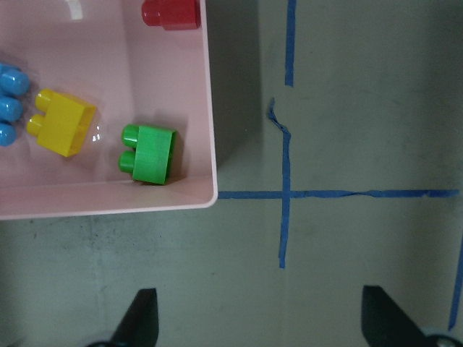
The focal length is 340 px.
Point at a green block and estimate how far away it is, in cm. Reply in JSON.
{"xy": [148, 164], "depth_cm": 38.9}
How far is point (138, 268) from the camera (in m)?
0.450
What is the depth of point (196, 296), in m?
0.458
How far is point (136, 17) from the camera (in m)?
0.386
